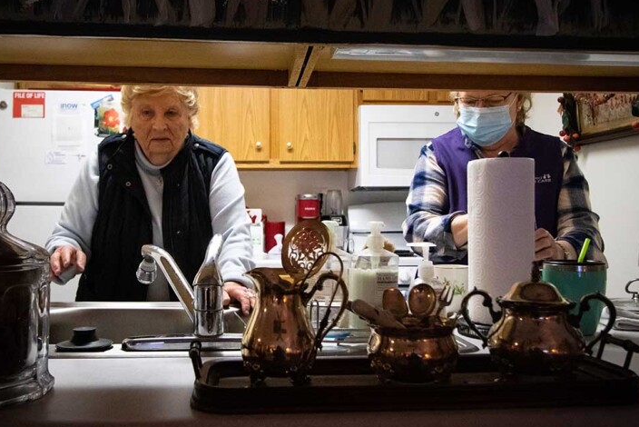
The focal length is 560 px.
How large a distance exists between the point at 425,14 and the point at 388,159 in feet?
8.14

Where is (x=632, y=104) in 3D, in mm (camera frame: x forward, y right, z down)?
(2198, 1197, -420)

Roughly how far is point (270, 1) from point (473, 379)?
0.58m

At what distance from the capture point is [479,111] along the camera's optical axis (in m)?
1.73

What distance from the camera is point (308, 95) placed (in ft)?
10.8

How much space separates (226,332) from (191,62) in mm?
582

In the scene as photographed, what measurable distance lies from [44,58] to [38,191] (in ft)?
6.61

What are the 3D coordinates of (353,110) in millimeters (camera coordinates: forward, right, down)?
(3343, 200, -610)

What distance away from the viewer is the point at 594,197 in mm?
2699

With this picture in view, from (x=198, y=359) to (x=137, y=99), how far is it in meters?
1.13

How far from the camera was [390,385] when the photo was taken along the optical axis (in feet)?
2.25

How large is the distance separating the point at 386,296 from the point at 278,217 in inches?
111

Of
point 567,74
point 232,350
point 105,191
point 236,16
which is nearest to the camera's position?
point 236,16

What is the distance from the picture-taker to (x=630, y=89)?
3.85 feet

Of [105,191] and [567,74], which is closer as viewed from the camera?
[567,74]

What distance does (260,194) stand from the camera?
11.8 feet

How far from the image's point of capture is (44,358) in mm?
719

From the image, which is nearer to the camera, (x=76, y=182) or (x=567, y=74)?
(x=567, y=74)

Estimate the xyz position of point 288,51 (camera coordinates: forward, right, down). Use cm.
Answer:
(93, -5, -27)

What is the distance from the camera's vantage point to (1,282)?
0.65 meters

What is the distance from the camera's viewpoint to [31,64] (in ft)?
3.32

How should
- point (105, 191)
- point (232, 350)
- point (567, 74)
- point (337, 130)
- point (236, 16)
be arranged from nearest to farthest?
point (236, 16) < point (232, 350) < point (567, 74) < point (105, 191) < point (337, 130)

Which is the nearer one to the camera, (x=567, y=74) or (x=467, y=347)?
(x=467, y=347)
